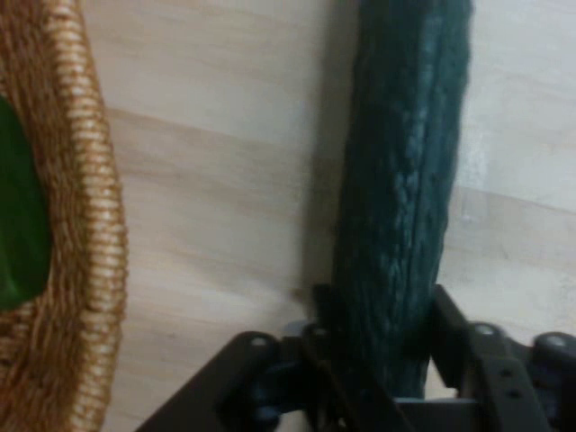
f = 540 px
[INFO] pixel (409,96) depth from viewpoint: 15cm
[INFO] spatial distance the cucumber at (404,180) to pixel (535,276): 10cm
